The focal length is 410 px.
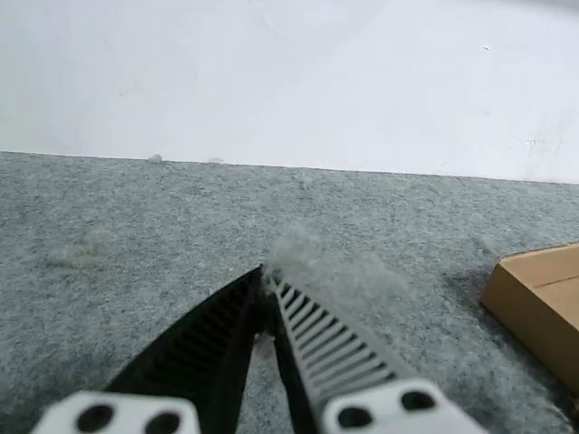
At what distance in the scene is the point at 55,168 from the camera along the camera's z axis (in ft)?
1.26

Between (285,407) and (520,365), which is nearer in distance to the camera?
(285,407)

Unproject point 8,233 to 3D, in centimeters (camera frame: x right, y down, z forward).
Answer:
(-20.6, 1.1, 30.0)

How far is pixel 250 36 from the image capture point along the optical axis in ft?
1.24

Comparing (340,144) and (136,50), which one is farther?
(340,144)

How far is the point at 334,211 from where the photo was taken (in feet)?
1.28

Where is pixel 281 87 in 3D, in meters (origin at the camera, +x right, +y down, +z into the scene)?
(-0.007, -0.132, 0.410)

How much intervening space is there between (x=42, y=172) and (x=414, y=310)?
34.4 cm

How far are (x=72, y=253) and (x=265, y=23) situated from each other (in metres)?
0.26

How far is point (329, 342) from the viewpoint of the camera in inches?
3.79

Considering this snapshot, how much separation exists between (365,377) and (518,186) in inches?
19.53

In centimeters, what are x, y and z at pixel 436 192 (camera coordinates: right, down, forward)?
(16.5, -2.9, 45.5)

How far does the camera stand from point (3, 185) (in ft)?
1.15

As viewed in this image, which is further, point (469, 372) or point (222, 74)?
point (222, 74)

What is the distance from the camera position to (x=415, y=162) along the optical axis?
0.49m

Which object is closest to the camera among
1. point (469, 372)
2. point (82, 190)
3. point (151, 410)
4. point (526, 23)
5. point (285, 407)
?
point (151, 410)

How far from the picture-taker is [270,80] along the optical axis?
404 millimetres

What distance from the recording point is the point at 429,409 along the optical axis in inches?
2.89

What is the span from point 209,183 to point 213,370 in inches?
12.74

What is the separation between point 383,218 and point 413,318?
0.13 metres

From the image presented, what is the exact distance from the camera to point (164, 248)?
31.0 cm

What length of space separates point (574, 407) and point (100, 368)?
0.891ft

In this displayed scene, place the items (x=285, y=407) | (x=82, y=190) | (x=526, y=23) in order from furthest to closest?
(x=526, y=23) > (x=82, y=190) > (x=285, y=407)
